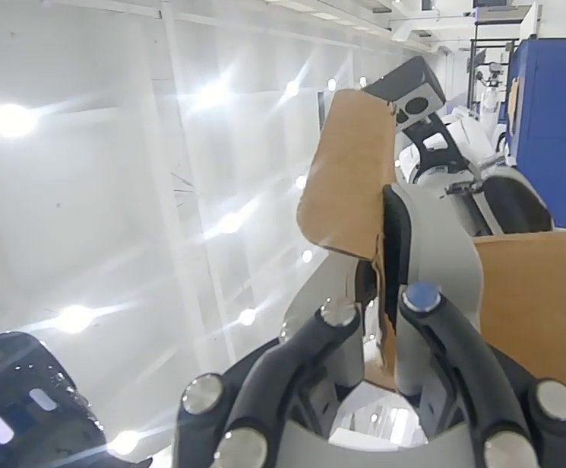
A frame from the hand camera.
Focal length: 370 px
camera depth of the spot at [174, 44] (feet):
13.7
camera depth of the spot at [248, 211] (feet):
16.9
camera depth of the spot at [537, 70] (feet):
3.2
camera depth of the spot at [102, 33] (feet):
12.1
